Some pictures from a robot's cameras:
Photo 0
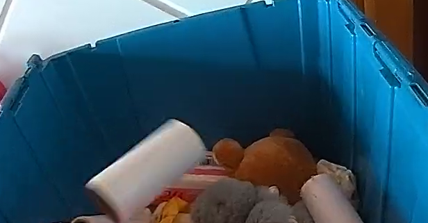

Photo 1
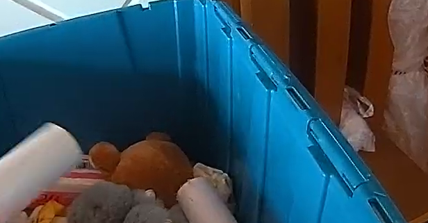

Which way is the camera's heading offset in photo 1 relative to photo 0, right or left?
Right
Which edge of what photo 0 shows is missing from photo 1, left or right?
Left
